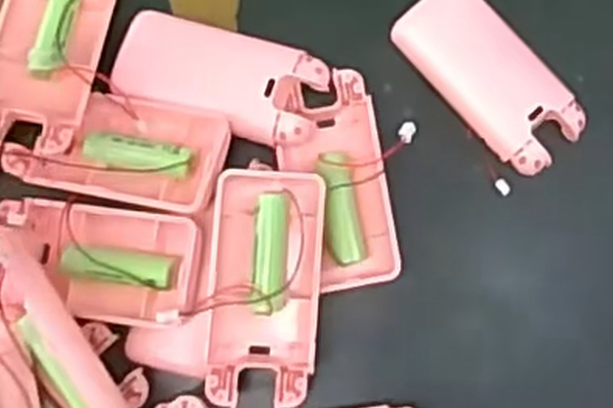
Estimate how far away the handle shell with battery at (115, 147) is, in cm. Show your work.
Endpoints: (5, 142), (216, 183)
Actual size ≈ 9.3 cm
Size in the image = √((216 − 5)² + (183 − 142)²) = 215 px
Focal length ≈ 910 px
Distance from the camera = focal length × actual size / size in the image = 910 × 9.3 / 215 = 39.4 cm
